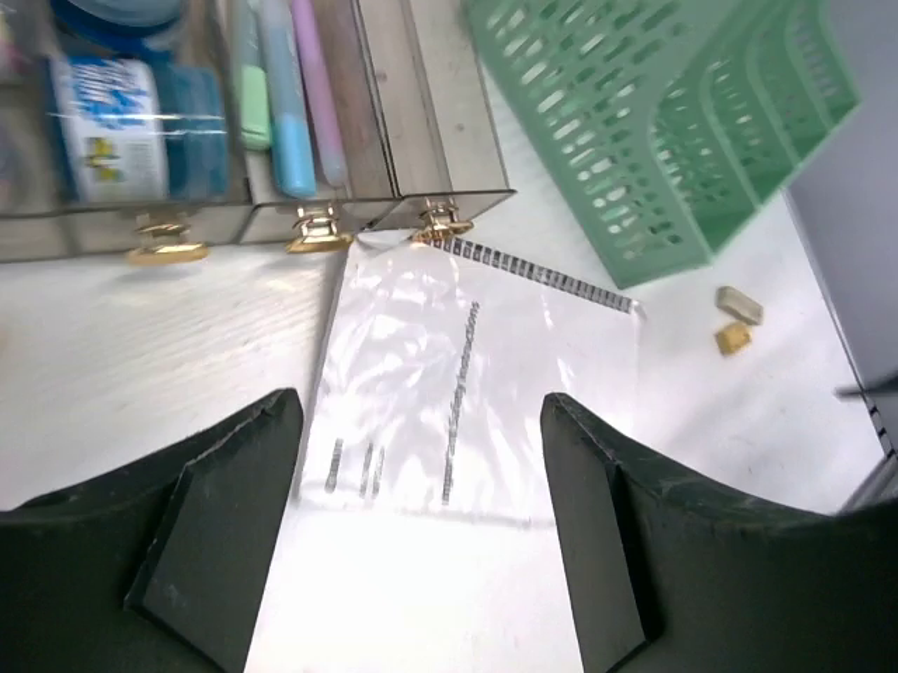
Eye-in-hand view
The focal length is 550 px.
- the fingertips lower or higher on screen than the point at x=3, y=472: higher
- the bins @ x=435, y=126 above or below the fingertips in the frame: above
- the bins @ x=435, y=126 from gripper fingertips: 0.291 m
